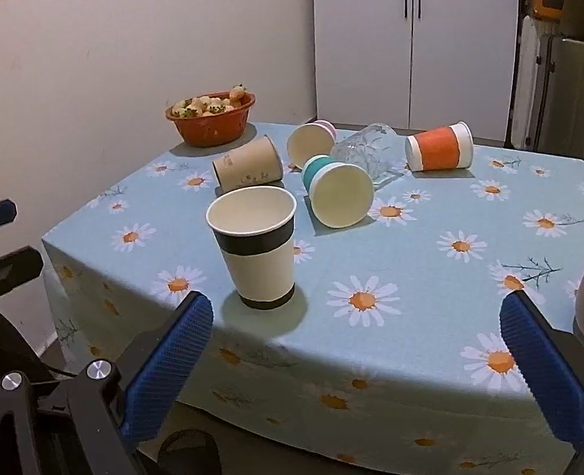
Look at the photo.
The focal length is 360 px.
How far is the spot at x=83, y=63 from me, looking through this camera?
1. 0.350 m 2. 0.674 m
2.
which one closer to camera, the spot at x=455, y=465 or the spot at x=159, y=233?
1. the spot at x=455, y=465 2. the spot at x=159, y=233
1.
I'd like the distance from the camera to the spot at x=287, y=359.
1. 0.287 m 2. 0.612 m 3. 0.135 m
1.
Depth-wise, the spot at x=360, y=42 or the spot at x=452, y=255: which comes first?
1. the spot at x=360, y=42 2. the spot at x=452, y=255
2.
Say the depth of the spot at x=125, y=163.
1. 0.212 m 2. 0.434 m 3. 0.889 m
3.
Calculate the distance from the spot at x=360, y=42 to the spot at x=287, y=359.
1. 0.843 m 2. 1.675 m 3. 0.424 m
2.
